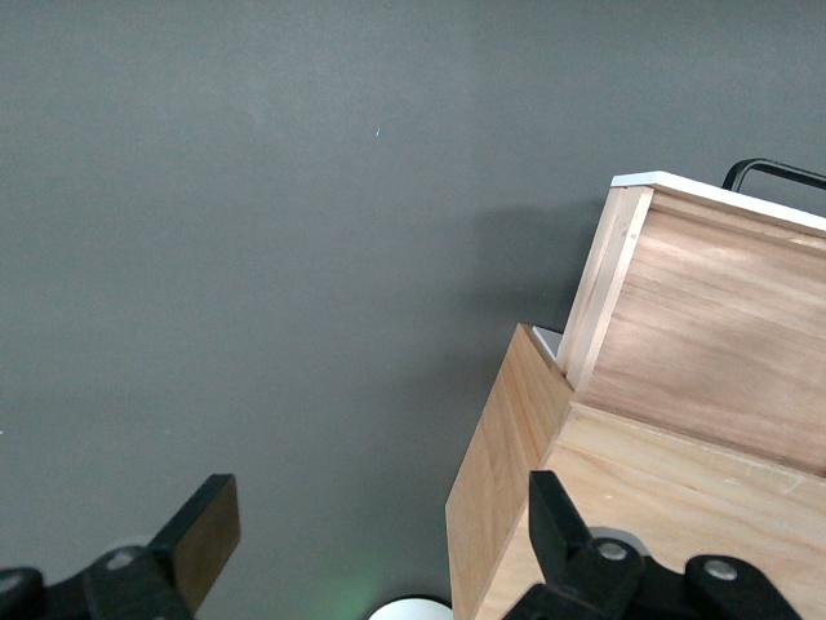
Input: Should the hand be moved left or right to match up with the handle?
Output: right
Input: How far in front of the end effector tip, along its axis, is the handle? (in mm)
Output: 235 mm
